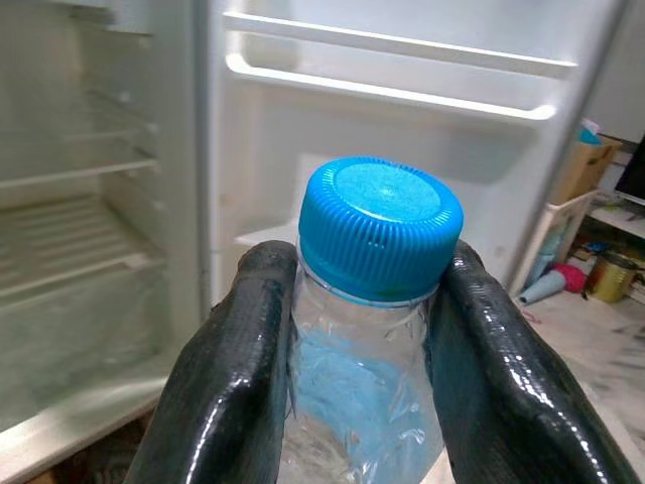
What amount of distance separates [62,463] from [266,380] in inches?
31.04

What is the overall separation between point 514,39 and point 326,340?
1.407 ft

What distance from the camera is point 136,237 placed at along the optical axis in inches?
28.84

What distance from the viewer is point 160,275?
72.3 centimetres

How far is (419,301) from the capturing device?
0.08m

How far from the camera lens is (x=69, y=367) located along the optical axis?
67.6 centimetres

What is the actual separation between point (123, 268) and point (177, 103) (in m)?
0.29

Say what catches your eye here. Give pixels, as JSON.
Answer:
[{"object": "clear plastic water bottle", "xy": [368, 334]}, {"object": "clear blue-capped bottle", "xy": [375, 304]}]

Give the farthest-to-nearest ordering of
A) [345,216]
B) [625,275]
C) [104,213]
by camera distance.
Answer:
[625,275]
[104,213]
[345,216]

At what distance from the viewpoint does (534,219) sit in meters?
0.42

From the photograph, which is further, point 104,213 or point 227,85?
point 104,213

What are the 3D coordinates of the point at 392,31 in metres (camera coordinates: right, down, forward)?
(0.073, -0.212, 0.424)

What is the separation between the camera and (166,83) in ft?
1.81

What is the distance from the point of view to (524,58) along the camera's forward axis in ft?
1.20

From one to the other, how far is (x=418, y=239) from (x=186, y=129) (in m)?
0.54

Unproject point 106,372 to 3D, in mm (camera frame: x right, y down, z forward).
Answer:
(-387, 244, 733)

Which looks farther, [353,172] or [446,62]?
[446,62]

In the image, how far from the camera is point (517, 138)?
0.43 m
